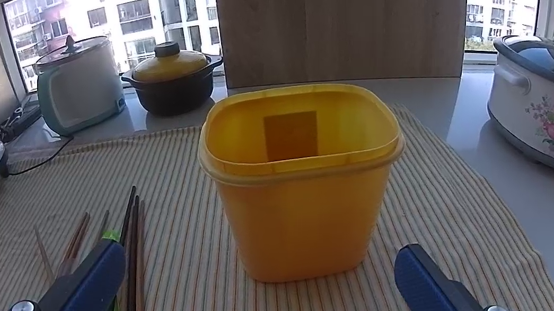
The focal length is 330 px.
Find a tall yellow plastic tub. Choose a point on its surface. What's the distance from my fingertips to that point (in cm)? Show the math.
Where the fingertips would meet: pixel (259, 236), depth ≈ 12.9 cm
Tall yellow plastic tub: pixel (300, 192), depth ≈ 20.5 cm
Ahead = object depth − fingertip depth = 20.5 − 12.9 = 7.6 cm
Right of the fingertips ≈ 2.7 cm
Down from the fingertips ≈ -0.8 cm
Straight-line distance = √(ahead² + right² + down²) = √(7.6² + 2.7² + (-0.8)²) = 8.1 cm
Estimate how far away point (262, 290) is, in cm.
27.5
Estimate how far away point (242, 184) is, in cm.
19.6
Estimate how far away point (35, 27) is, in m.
0.69
